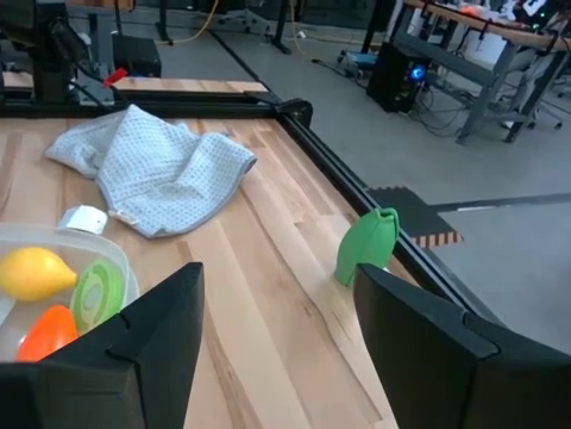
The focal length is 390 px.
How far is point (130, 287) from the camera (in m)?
0.30
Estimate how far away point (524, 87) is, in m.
3.47
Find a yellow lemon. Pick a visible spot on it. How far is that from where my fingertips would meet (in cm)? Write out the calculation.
Where the fingertips would meet: pixel (291, 279), depth ≈ 10.9 cm
Yellow lemon: pixel (31, 273), depth ≈ 29.9 cm
Forward = object depth - fingertip depth = 29.9 - 10.9 = 19.0 cm
Right of the fingertips ≈ -18.2 cm
Down from the fingertips ≈ 2.8 cm
Distance = √(forward² + right² + down²) = √(19.0² + (-18.2)² + 2.8²) = 26.5 cm
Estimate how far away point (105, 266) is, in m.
0.32
